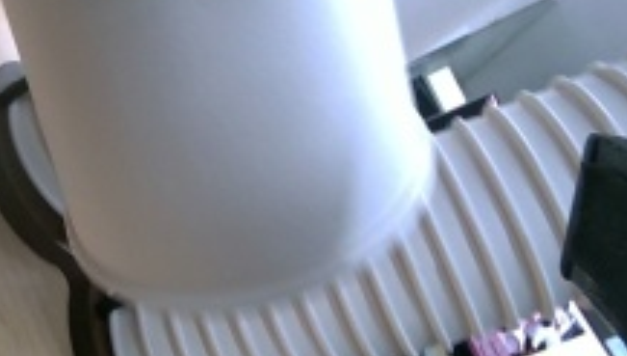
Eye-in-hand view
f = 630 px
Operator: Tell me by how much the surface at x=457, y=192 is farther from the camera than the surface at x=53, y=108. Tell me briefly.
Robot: Around 14.5 centimetres, I think.
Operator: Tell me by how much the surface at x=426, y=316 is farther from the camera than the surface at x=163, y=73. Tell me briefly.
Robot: Around 16.0 centimetres, I think.
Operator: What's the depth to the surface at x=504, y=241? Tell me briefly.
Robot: Looks like 24.7 centimetres.
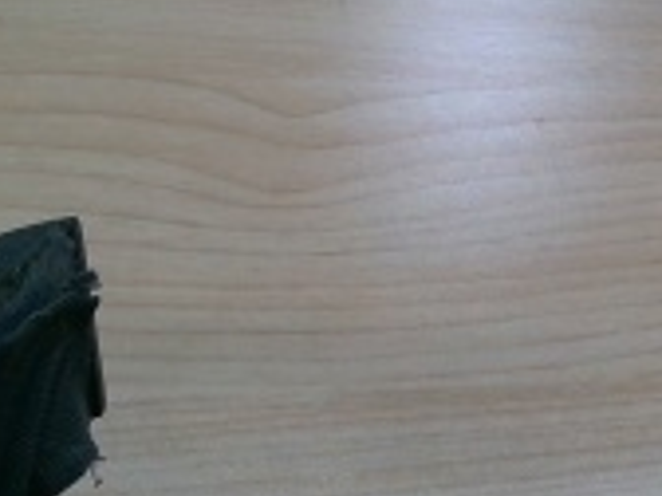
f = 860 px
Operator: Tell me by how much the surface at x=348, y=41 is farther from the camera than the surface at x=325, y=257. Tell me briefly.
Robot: Around 5.1 centimetres, I think.
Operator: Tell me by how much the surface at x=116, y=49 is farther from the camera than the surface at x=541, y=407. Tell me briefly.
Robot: Around 6.3 centimetres, I think.
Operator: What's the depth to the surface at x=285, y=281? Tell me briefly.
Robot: Looks like 15.9 centimetres.
